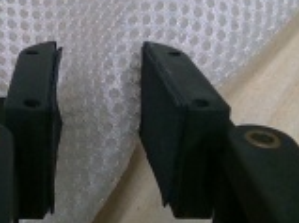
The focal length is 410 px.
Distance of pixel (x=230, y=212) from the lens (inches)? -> 3.0 in
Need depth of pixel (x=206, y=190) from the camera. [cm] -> 8.4 cm
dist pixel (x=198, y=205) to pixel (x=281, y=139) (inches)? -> 0.8 in
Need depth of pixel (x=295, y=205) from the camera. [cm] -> 6.4 cm
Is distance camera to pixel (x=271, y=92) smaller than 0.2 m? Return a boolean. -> True
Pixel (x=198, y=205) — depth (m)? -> 0.085 m
